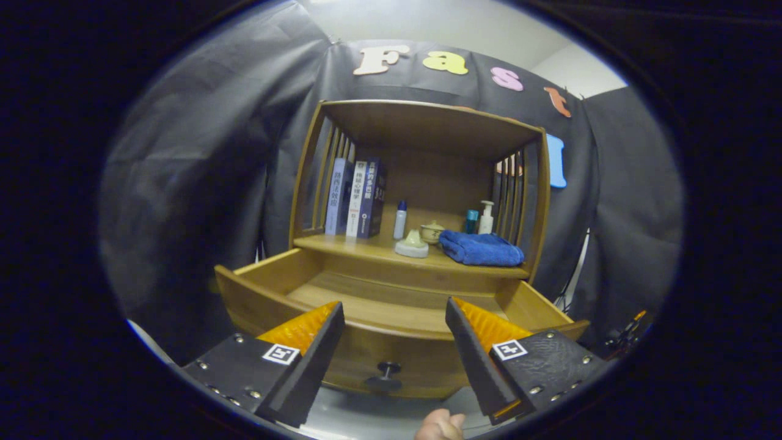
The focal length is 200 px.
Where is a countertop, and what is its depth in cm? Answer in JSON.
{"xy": [366, 249], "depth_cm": 43.7}
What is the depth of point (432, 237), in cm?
60.0
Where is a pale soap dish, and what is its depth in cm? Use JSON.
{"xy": [412, 245], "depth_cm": 42.8}
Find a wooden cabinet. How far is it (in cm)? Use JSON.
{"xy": [421, 122], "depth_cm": 44.9}
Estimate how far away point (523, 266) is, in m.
0.39
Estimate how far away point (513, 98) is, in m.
0.61
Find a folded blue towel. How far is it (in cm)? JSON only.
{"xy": [481, 248], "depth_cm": 39.6}
